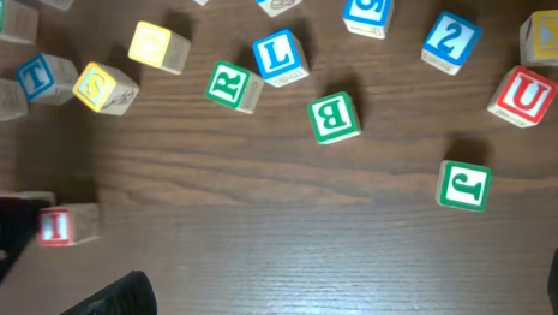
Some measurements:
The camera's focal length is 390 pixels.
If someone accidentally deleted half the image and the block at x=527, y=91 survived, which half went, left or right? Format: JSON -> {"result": "left"}
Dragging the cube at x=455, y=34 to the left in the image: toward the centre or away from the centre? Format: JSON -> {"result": "toward the centre"}
